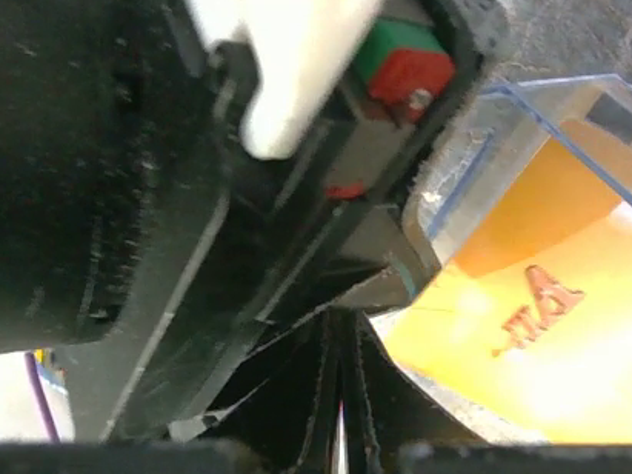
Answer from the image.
Query: What's the depth of the point at 397,431 in this frame? (Unit: cm) Roughly is fine.
Result: 8
Query: how far is the point at 578,250 from the point at 160,128 in real life
(Unit: cm) Roughly is fine.
Result: 14
Query: Can you estimate how far the point at 397,431 is from the point at 53,254? (Unit: cm) Roughly is fine.
Result: 5
Query: The point at 414,85 and the point at 578,250: which is further from the camera?
Result: point at 578,250
